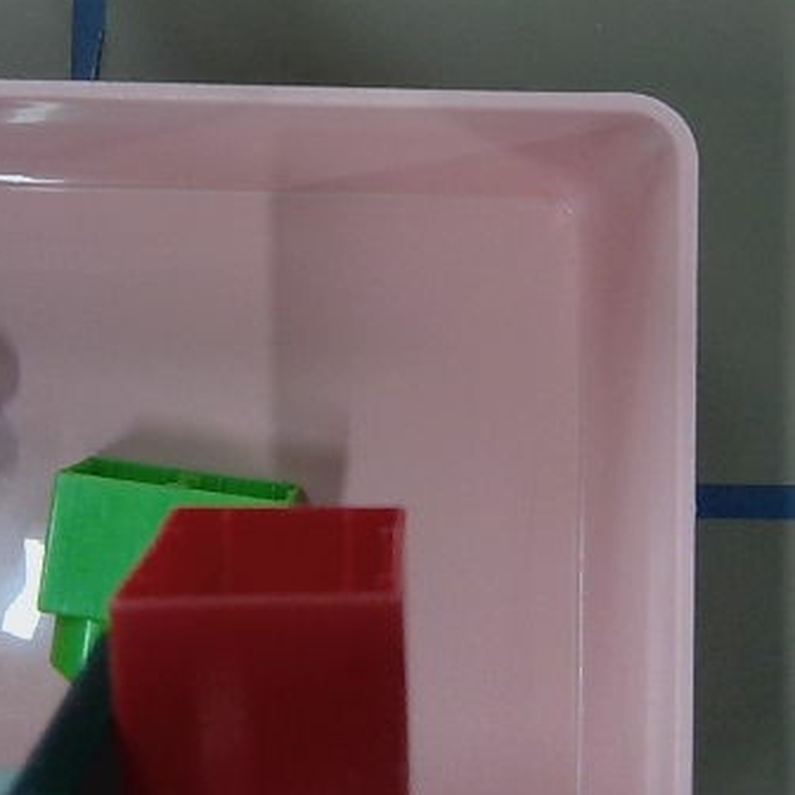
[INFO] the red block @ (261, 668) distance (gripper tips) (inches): 2.0
